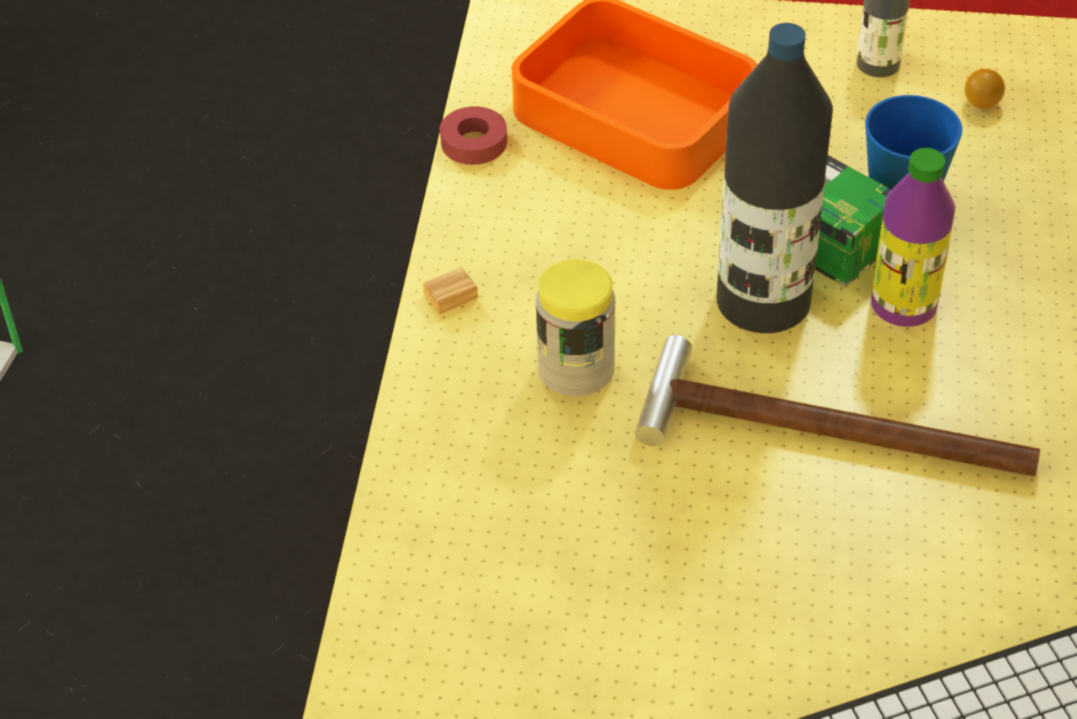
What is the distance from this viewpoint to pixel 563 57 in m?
2.121

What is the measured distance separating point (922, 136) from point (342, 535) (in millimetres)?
1093

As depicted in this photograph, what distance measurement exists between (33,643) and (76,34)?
125.0 cm

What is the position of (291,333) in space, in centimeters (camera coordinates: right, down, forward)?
(-36.2, -3.8, 298.8)

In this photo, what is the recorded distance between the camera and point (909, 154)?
1.987 metres

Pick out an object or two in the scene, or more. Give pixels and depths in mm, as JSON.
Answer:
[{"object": "block", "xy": [450, 290], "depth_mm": 1886}, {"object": "bottle", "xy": [773, 189], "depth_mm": 1735}]

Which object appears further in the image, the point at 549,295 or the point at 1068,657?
the point at 549,295

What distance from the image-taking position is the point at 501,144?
202.8 cm

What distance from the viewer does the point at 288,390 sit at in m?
2.914

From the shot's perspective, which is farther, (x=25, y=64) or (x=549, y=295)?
(x=25, y=64)

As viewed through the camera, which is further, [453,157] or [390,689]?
[453,157]

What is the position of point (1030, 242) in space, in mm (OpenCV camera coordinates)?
(467, -111, 1940)

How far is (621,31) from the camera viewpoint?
2.132 m

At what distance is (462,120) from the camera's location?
2.045 m

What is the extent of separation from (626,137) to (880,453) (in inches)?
16.59

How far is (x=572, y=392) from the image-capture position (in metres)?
1.809

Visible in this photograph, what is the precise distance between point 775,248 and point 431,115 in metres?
1.598

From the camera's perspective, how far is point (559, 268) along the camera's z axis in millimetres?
1770
